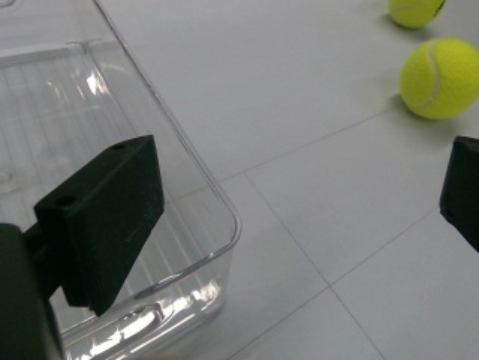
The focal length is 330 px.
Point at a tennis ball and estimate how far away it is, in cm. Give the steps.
Pixel: (443, 72)
Edges: (442, 39), (442, 119)
Size in pixels = 119 − 39 = 80 px
Actual size ≈ 6.3 cm
Distance = focal length × actual size / size in pixels = 330 × 6.3 / 80 = 26.0 cm
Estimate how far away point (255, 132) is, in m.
0.243
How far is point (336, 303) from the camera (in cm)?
17.7
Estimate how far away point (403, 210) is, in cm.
22.4
